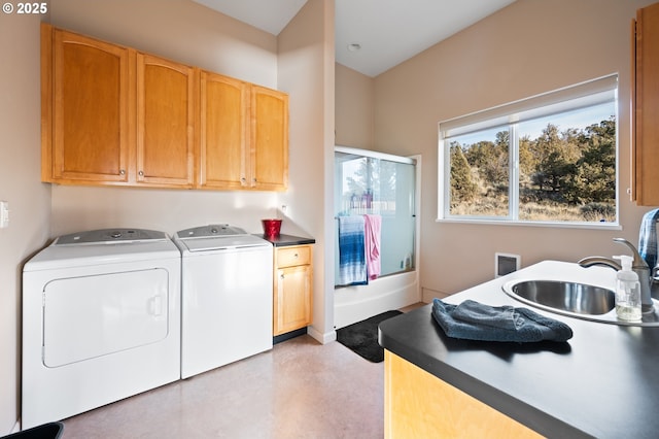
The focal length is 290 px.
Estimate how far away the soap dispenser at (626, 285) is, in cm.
83.9
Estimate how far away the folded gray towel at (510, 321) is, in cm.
69.7
